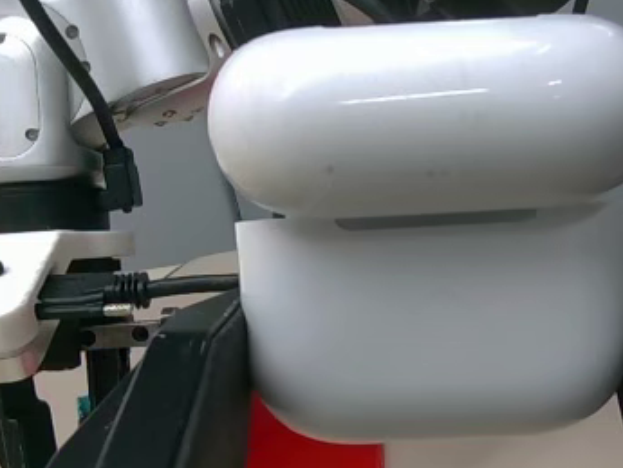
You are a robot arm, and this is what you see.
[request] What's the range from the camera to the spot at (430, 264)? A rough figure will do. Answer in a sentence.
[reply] The spot at (430, 264) is at a depth of 8 centimeters.
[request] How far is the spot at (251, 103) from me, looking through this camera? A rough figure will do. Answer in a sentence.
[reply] In this image, the depth of the spot at (251, 103) is roughly 8 centimeters.
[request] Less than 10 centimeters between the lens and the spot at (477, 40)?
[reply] Yes.
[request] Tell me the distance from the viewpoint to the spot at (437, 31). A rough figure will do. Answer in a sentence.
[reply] The spot at (437, 31) appears at a camera distance of 7 centimeters.
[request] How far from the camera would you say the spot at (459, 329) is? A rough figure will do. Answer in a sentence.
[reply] The range from the camera to the spot at (459, 329) is 8 centimeters.
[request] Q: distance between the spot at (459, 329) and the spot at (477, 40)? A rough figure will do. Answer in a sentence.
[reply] Taking depth into account, the spot at (459, 329) and the spot at (477, 40) are 3 centimeters apart.
